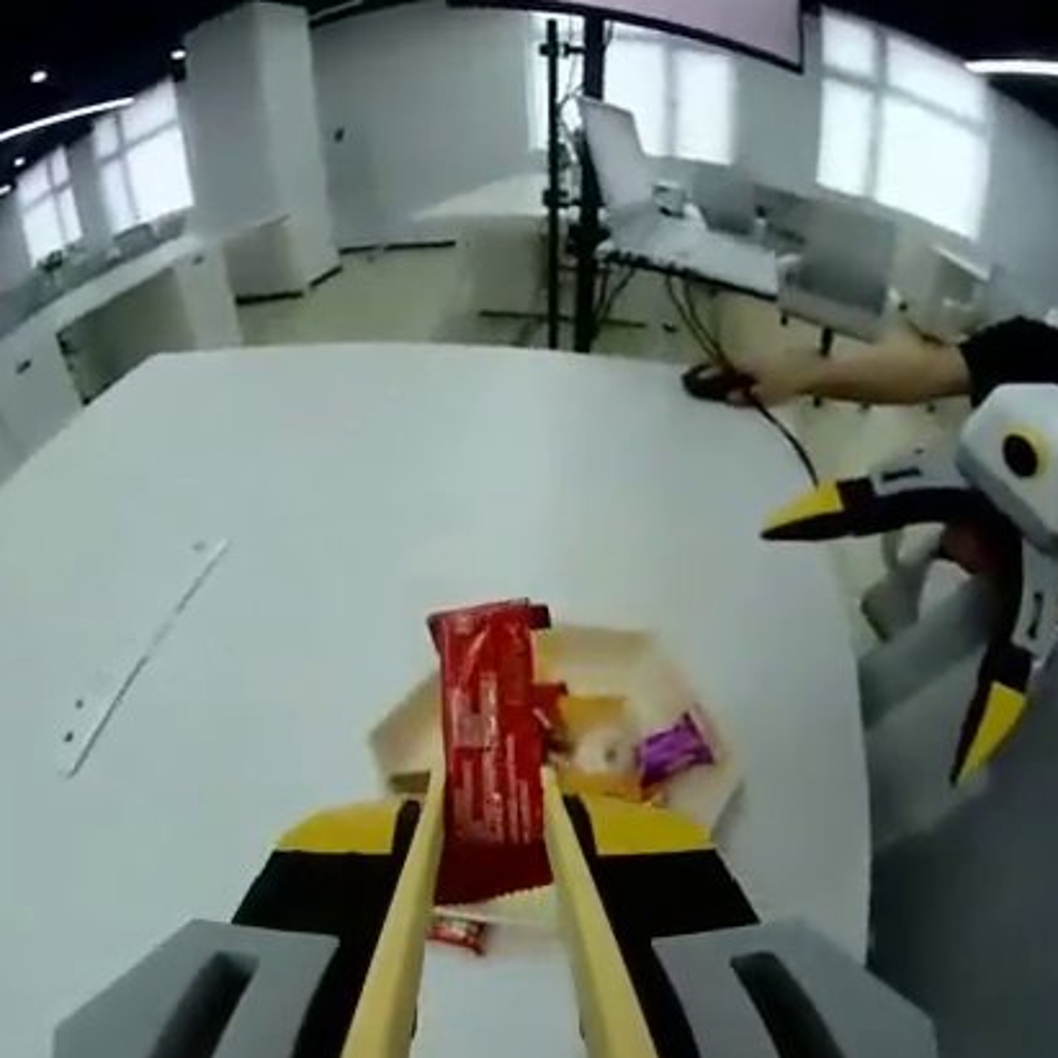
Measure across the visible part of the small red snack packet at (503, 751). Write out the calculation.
Physical span ≈ 2.5 cm
Endpoints: (447, 753), (542, 750)
Span in pixels = √((542 - 447)² + (753 - 750)²) = 95 px
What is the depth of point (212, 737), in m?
0.351
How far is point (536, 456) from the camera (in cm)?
56.0
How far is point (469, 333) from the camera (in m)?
2.650
